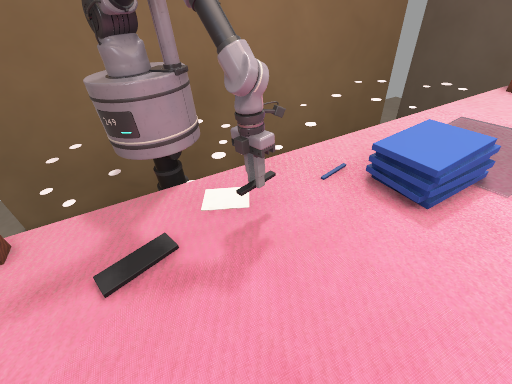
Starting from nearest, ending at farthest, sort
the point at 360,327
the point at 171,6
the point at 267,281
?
the point at 360,327, the point at 267,281, the point at 171,6

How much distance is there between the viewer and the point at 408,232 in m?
0.645

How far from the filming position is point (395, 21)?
237.0 centimetres

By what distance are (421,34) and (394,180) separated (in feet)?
7.332

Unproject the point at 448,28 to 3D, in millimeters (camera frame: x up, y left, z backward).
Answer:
(1312, -1545, -2012)

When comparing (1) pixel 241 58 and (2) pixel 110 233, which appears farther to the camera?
(2) pixel 110 233

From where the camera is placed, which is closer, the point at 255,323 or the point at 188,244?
the point at 255,323

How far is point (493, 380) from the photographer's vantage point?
1.286 feet

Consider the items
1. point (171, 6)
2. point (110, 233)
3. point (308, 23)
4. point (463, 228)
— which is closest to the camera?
point (463, 228)

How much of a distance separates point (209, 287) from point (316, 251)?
10.54 inches

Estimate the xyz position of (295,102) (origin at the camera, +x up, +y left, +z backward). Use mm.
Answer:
(841, -371, -2355)

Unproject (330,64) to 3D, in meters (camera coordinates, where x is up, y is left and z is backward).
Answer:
(1.173, -0.685, -2.307)

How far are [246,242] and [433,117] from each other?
1.154 m

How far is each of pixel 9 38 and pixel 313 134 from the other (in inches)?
92.47

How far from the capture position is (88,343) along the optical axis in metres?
0.480

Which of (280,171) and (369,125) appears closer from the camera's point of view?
(280,171)

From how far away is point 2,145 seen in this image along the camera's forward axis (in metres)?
1.586

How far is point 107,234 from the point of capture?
0.719 meters

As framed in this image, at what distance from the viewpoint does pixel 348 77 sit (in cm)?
246.9

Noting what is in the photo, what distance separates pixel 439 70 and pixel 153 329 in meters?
2.778

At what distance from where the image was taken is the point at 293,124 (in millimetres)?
2475

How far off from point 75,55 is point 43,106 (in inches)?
15.03

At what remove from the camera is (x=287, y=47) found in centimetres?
205.1
